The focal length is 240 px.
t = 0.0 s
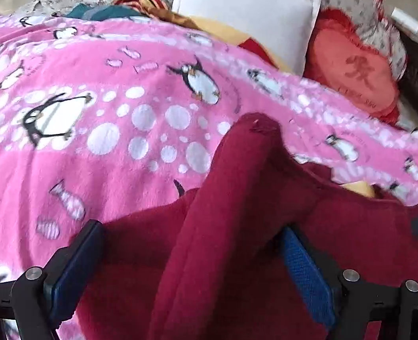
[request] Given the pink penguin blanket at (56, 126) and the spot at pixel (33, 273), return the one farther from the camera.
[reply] the pink penguin blanket at (56, 126)
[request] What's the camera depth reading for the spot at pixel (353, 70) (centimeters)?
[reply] 59.8 centimetres
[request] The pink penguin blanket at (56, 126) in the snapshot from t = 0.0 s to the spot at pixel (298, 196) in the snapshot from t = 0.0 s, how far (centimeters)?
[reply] 14.9 centimetres
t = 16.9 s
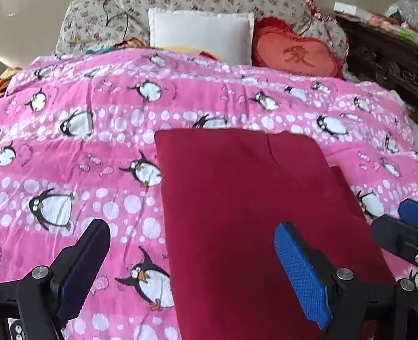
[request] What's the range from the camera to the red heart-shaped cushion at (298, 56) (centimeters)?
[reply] 84.9 centimetres
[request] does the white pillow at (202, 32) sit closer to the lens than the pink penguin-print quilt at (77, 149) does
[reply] nope
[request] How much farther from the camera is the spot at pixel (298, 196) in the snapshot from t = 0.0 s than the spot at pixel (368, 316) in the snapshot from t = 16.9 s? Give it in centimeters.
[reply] 5.5 centimetres
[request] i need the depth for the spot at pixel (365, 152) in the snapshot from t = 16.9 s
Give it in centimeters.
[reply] 32.8 centimetres
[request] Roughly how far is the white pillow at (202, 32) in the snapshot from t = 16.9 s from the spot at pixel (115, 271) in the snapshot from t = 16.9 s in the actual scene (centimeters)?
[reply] 83.3 centimetres
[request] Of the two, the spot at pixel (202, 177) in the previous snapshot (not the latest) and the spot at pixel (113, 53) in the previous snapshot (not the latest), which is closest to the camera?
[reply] the spot at pixel (202, 177) in the previous snapshot (not the latest)
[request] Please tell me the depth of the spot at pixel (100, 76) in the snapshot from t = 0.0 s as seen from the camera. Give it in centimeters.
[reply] 16.8 centimetres
